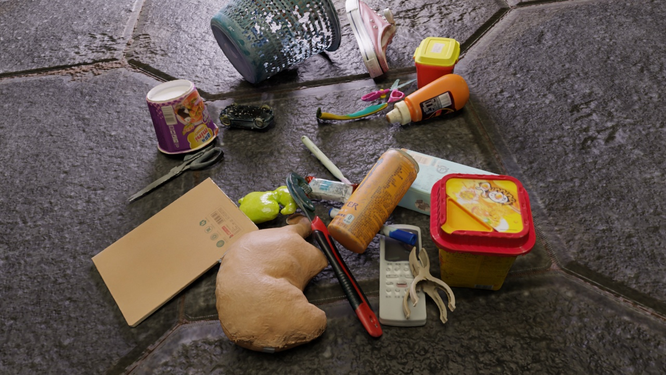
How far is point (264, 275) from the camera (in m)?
0.579
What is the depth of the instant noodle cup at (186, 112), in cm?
84.1
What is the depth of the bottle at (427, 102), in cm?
84.7
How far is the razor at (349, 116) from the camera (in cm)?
87.2
